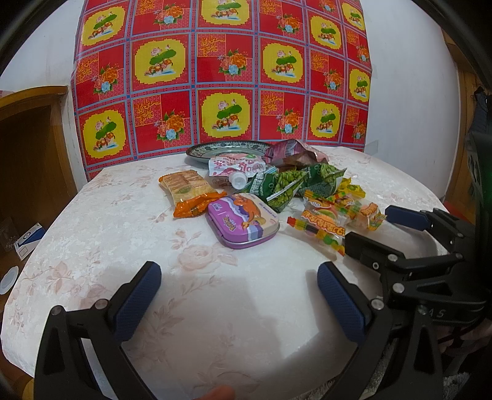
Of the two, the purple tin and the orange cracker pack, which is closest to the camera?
the purple tin
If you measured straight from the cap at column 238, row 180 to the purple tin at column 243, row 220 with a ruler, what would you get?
roughly 5.5 cm
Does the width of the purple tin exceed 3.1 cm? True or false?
true
